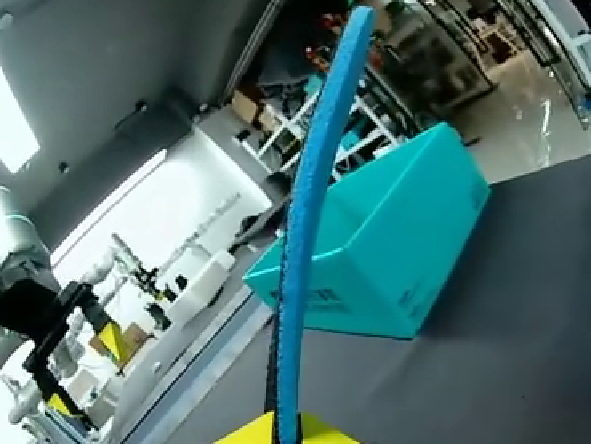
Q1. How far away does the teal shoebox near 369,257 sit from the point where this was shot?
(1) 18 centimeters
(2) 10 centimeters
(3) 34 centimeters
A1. 3

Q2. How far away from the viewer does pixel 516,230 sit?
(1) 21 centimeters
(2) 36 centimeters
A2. 2

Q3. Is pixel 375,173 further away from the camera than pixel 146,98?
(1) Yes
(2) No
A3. 2

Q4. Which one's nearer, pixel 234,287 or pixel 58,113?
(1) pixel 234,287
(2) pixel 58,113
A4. 1

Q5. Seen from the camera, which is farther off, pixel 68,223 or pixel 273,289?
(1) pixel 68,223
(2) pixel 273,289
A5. 1

